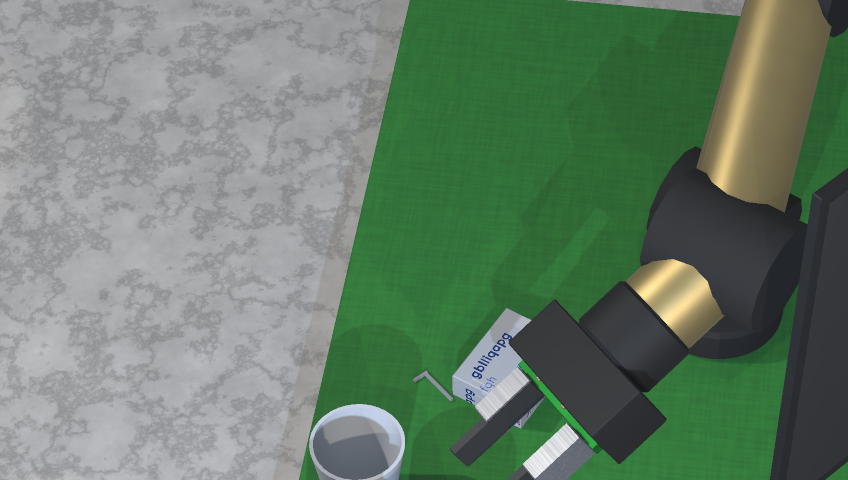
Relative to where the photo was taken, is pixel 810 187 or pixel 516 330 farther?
pixel 810 187

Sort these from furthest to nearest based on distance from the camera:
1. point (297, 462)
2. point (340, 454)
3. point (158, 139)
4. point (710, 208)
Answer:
point (158, 139)
point (297, 462)
point (340, 454)
point (710, 208)

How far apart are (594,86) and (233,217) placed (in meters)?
0.954

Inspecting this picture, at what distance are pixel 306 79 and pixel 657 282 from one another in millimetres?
1565

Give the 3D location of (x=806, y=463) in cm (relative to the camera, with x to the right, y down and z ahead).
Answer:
(27.9, 16.3, 173.5)

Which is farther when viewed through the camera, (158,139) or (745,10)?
(158,139)

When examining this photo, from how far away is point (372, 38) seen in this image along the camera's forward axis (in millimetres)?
3270

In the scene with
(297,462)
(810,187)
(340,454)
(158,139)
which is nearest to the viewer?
(340,454)

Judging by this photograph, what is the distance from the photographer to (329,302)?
297.2 cm

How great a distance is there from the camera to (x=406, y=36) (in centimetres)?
225.9

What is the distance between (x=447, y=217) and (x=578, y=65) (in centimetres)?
22.3

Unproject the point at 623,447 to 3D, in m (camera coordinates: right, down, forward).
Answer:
(0.144, 0.149, 1.711)

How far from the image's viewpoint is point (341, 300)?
2.055 meters

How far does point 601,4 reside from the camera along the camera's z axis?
7.480 ft

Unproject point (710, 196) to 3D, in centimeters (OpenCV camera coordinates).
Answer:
(20.7, -3.1, 171.5)

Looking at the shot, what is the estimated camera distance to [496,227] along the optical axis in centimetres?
210.3

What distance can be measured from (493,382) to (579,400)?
260mm

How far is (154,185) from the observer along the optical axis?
3106 mm

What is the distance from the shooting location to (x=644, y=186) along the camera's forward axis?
2.129 m

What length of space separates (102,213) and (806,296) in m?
1.663

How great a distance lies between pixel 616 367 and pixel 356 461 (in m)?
0.304

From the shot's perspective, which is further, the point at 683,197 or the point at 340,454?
the point at 340,454

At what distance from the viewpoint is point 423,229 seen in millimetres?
2103
